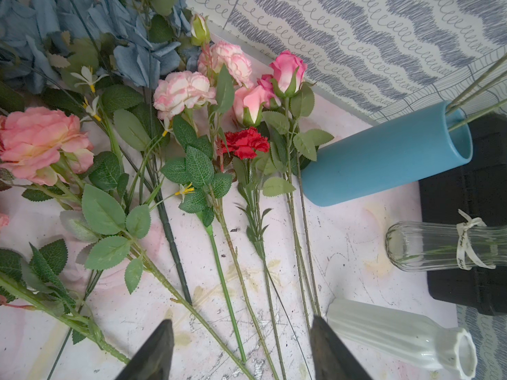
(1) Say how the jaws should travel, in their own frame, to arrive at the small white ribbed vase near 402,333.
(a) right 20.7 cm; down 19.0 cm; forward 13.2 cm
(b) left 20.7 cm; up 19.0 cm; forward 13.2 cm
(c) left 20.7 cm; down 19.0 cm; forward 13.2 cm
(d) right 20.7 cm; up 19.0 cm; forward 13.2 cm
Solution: a
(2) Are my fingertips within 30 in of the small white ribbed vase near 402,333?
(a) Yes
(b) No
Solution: a
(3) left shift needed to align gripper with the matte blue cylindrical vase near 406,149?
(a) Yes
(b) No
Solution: b
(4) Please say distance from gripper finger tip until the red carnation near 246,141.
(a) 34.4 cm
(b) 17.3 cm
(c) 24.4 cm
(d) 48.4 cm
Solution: c
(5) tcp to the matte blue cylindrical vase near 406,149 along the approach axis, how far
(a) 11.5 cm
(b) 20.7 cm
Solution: b
